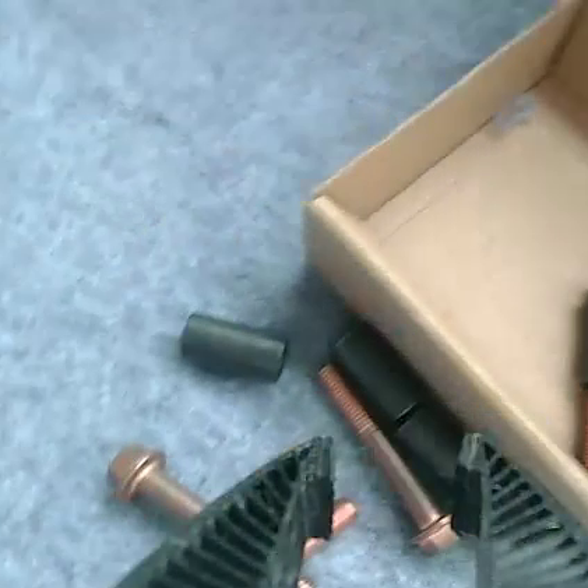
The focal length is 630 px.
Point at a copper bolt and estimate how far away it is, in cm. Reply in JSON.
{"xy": [437, 537], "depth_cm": 20.4}
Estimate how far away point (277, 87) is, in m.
0.265
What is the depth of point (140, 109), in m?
0.253
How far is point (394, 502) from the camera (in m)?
0.221
